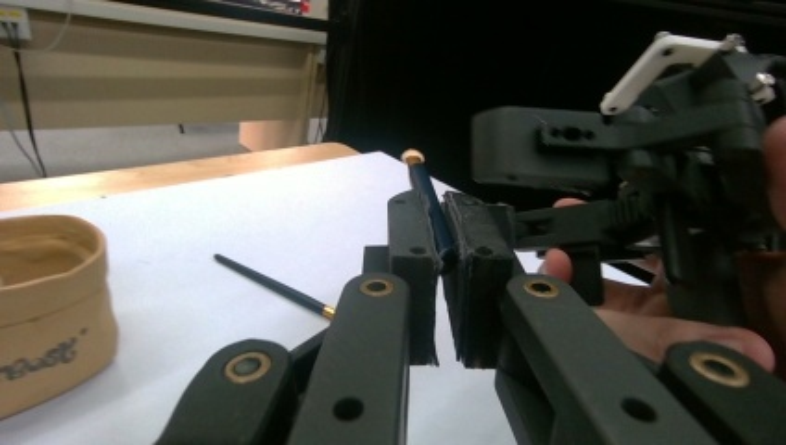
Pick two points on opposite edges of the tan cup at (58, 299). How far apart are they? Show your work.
Physical size ≈ 9.5 cm
Endpoints: (58, 216), (58, 394)
Size in the image = 394 − 216 = 178 px
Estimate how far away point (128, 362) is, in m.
0.239
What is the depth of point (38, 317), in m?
0.185
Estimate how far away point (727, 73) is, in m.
0.144
